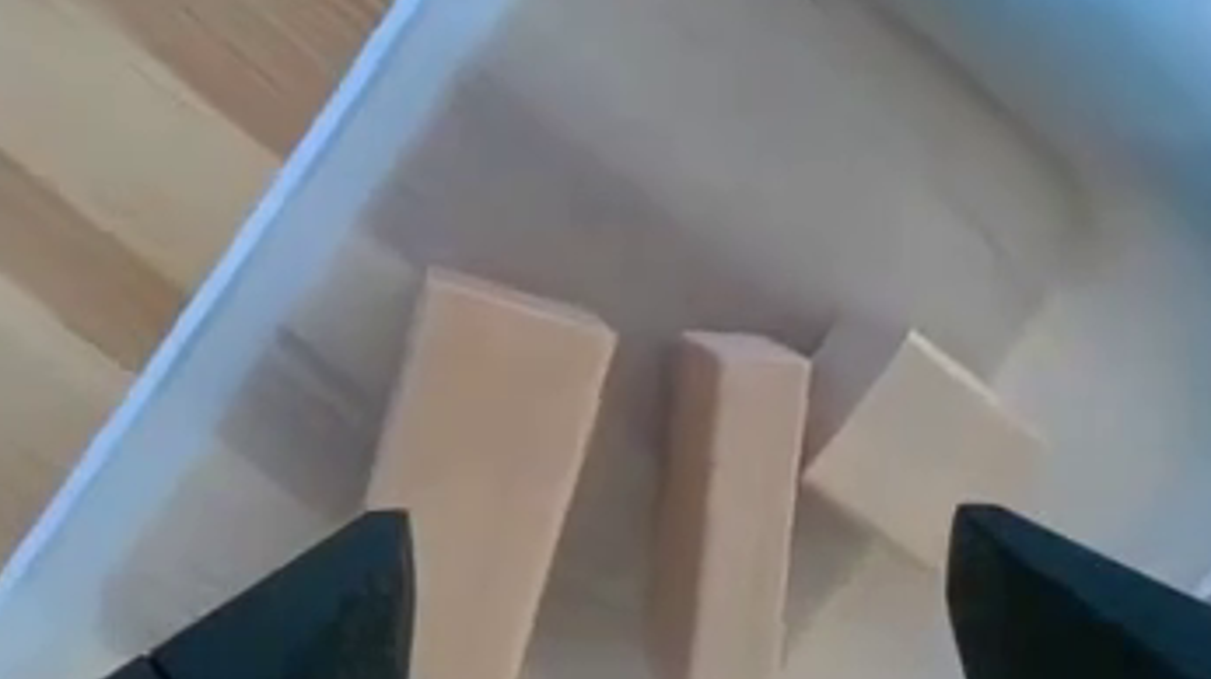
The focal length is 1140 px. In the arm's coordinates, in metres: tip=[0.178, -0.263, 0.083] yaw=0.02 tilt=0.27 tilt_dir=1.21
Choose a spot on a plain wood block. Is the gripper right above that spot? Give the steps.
Plain wood block: pixel (918, 446)
Spot straight below the gripper: (609, 432)
Gap right in the image ≈ 0.049 m
Gap up in the image ≈ -0.003 m
Image right, in the arm's axes = (cos(yaw), sin(yaw)) = (cos(0.02), sin(0.02)) = (1.000, 0.020)
Image up, in the arm's axes = (-sin(yaw), cos(yaw)) = (-0.020, 1.000)
Move = gap right × image right + gap up × image up = 0.049 × (1.000, 0.020) + (-0.003) × (-0.020, 1.000) = (0.049, -0.002) m
Goal = tip + move = (0.178, -0.263) + (0.049, -0.002) = (0.227, -0.265) m
Length of the move = √(0.049² + (-0.002)²) = 0.049 m
Lined up (within 0.02 m)? 0.049 ≥ 0.02, so no
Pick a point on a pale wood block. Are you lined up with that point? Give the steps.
Pale wood block: pixel (498, 393)
Spot straight below the gripper: (609, 432)
Gap right in the image ≈ -0.017 m
Gap up in the image ≈ 0.006 m
Image right, in the arm's axes = (cos(yaw), sin(yaw)) = (cos(0.02), sin(0.02)) = (1.000, 0.020)
Image up, in the arm's axes = (-sin(yaw), cos(yaw)) = (-0.020, 1.000)
Move = gap right × image right + gap up × image up = -0.017 × (1.000, 0.020) + 0.006 × (-0.020, 1.000) = (-0.017, 0.006) m
Goal = tip + move = (0.178, -0.263) + (-0.017, 0.006) = (0.161, -0.257) m
Length of the move = √((-0.017)² + 0.006²) = 0.018 m
Lined up (within 0.02 m)? 0.018 < 0.02, so yes
